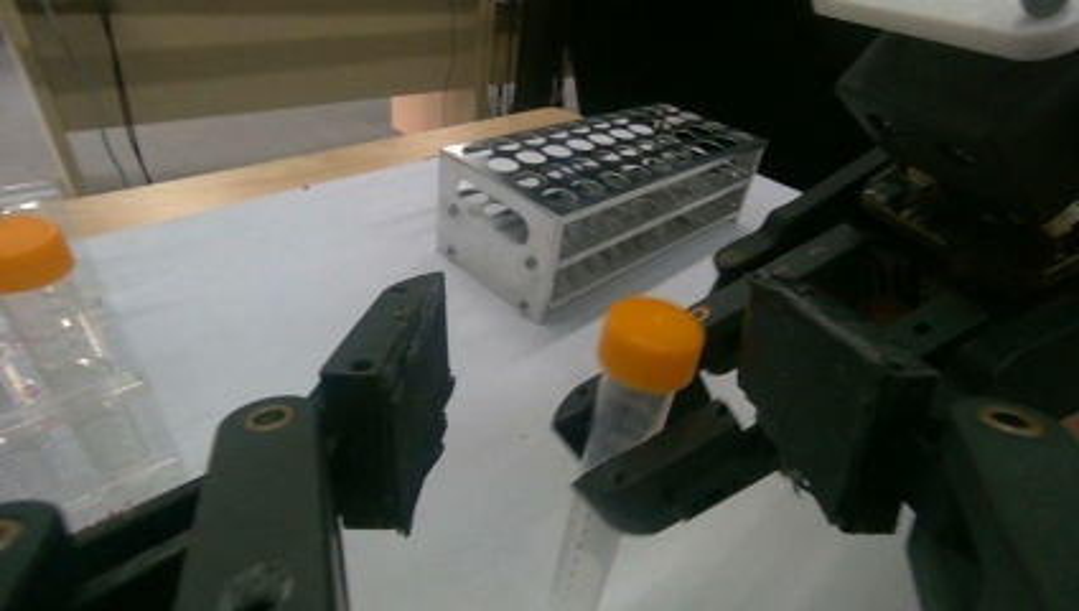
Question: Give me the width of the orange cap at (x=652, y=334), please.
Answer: Approx. 0.021 m

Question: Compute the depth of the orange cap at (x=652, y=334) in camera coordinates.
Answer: Approx. 0.118 m

